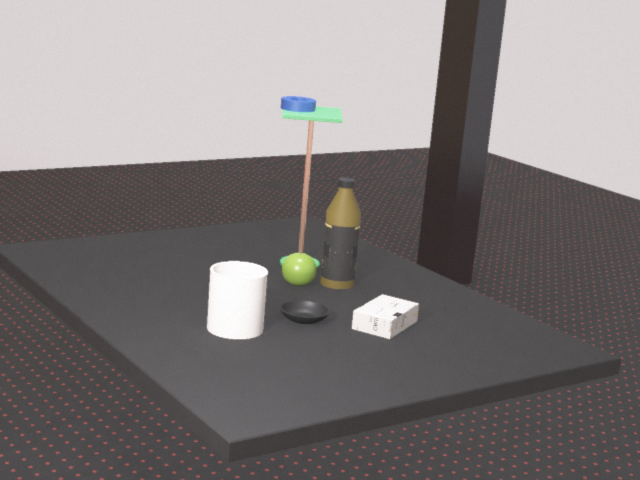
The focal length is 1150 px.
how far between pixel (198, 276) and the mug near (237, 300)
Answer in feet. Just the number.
1.0
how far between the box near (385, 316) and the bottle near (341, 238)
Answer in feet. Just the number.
0.8
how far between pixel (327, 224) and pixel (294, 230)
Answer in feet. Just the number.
1.2
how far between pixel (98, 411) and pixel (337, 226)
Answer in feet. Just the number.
5.7
